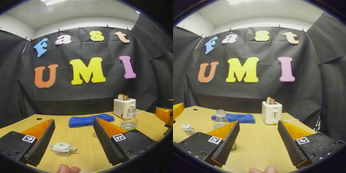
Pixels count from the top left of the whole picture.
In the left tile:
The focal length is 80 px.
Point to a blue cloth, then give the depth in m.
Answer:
(91, 120), 0.495 m

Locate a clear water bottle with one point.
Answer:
(129, 120)

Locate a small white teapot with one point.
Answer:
(62,148)

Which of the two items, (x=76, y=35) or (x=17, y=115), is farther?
(x=76, y=35)

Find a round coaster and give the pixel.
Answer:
(94,134)

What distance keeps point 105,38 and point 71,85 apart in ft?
2.695

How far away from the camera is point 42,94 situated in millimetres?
697

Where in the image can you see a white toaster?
(124, 107)

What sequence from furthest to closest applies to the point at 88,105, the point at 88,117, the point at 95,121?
the point at 88,105 > the point at 88,117 > the point at 95,121

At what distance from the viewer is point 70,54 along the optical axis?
77.2 cm

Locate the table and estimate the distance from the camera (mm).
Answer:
[78,141], 277 mm

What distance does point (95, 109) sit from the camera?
2.266 feet

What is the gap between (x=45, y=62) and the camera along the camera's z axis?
75.9 centimetres

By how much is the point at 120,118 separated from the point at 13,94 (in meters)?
1.130

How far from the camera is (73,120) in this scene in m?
0.524

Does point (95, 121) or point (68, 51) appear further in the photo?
point (68, 51)

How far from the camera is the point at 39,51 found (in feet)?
2.521

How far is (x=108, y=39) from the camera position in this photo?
0.800 metres

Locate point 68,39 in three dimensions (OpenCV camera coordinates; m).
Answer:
(-0.207, -0.707, 0.809)

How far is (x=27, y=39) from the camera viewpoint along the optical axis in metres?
0.764

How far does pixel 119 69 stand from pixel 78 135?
73.9cm

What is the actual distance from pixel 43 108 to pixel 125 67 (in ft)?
3.231

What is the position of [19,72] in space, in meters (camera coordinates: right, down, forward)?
(-0.856, -0.214, 0.694)
